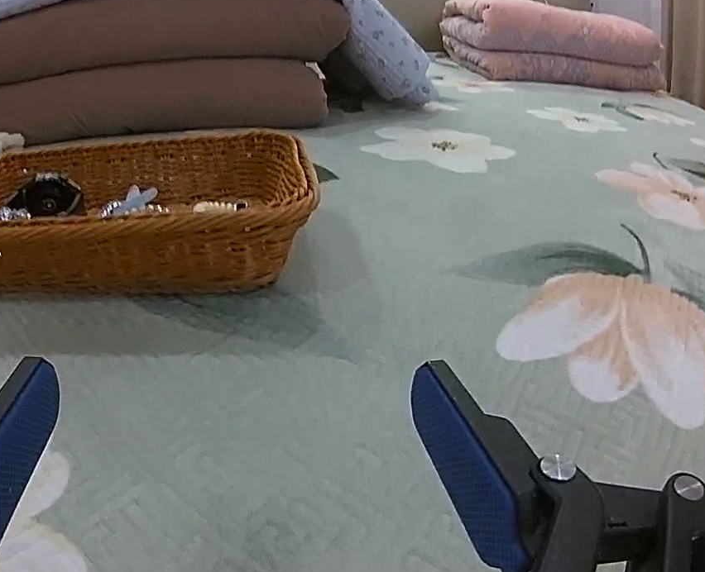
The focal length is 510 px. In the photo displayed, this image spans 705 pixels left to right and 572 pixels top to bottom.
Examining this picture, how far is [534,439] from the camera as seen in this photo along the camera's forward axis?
21.7 centimetres

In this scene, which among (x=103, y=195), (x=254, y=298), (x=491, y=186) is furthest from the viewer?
(x=491, y=186)

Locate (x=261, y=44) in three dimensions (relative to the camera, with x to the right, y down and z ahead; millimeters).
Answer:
(-121, -346, 662)

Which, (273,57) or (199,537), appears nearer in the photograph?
(199,537)

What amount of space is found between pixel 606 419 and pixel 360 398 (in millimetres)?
125

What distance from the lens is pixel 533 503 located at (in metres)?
0.08

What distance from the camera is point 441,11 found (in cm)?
158.3

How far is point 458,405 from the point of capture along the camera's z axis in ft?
0.34

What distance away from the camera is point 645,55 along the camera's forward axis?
1.18 m

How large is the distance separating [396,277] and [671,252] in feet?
0.83

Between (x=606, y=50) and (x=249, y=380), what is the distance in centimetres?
137.8

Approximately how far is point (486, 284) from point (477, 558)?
0.651 ft

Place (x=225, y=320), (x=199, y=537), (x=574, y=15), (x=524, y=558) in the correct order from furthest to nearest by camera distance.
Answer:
(x=574, y=15) → (x=225, y=320) → (x=199, y=537) → (x=524, y=558)

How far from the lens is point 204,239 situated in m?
0.28

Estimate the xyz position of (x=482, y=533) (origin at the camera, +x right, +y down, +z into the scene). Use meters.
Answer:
(0.026, 0.045, 0.083)

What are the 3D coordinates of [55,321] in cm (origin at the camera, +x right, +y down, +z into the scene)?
(-17.8, 2.6, 27.1)

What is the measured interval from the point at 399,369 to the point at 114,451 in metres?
0.14

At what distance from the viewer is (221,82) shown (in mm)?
655

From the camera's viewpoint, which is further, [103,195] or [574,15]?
[574,15]

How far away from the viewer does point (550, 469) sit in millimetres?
81

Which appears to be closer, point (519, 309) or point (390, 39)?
point (519, 309)

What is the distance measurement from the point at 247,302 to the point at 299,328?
0.04 metres

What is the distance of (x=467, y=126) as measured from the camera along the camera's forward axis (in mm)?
716
